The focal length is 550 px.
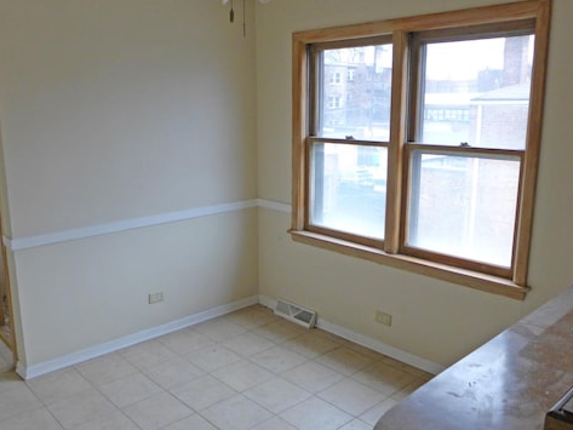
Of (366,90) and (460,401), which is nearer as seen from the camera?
(460,401)

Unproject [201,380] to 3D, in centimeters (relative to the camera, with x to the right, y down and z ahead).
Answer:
(-55, 107, 348)

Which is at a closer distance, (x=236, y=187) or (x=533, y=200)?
(x=533, y=200)

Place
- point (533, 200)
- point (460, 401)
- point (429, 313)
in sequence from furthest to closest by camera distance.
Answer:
point (429, 313), point (533, 200), point (460, 401)

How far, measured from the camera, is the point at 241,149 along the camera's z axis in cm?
446

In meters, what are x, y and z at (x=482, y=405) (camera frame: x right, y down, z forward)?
(0.60, 0.59, 1.70)

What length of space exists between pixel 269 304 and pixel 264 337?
0.61 m

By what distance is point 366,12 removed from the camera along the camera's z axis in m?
3.59

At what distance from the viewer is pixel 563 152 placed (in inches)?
112

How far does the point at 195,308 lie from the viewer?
4373 mm

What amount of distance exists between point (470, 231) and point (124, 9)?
2.65 meters

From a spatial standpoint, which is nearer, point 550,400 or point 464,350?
point 550,400

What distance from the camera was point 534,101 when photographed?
114 inches

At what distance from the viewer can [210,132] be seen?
4.23 metres

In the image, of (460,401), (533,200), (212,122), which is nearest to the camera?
(460,401)

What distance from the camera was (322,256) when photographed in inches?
164

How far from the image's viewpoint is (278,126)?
4.35 m

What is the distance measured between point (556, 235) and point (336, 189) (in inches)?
63.8

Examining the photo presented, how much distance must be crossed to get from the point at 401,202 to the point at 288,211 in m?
1.04

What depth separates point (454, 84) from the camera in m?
3.32

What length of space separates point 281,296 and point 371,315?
0.96 metres

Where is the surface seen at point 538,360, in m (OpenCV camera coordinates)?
(0.89, 0.52, 1.98)

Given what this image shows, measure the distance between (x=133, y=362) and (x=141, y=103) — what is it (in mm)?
1804
